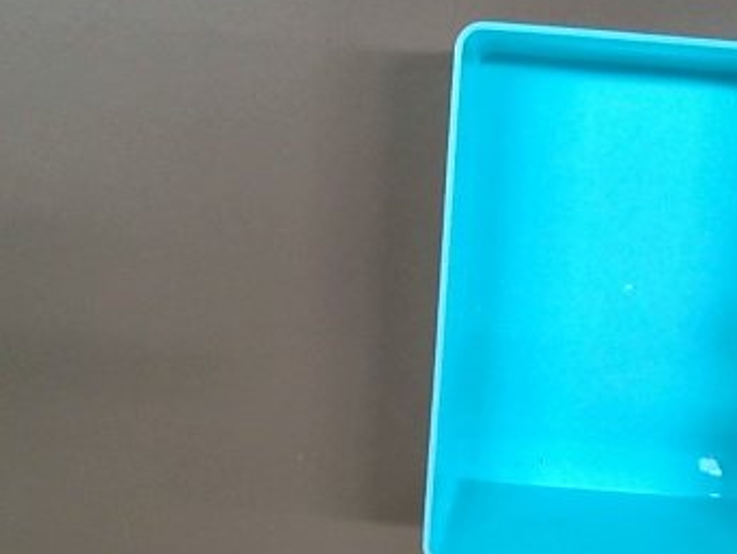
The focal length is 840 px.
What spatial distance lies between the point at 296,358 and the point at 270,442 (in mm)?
67

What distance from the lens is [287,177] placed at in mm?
571

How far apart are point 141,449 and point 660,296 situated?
38.7cm

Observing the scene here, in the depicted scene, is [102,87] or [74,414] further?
[74,414]

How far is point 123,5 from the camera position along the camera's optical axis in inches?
22.20

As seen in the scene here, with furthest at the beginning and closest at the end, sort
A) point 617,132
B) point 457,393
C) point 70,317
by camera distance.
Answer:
point 70,317
point 457,393
point 617,132

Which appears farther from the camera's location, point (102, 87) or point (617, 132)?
point (102, 87)

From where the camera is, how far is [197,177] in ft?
1.906

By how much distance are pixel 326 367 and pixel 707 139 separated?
0.993 feet

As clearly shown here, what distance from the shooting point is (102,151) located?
587mm

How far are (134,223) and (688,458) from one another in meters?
0.419

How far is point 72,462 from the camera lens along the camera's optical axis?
25.26 inches

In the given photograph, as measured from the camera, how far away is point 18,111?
0.590 meters

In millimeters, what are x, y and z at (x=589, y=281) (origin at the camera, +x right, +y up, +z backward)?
(150, -3, -554)

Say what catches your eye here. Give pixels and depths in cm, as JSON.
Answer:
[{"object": "bin", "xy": [643, 281], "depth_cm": 54.8}]

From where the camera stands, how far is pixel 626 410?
0.569 m

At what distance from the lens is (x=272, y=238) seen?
1.909 feet

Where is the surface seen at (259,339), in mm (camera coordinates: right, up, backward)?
(-74, -44, -599)
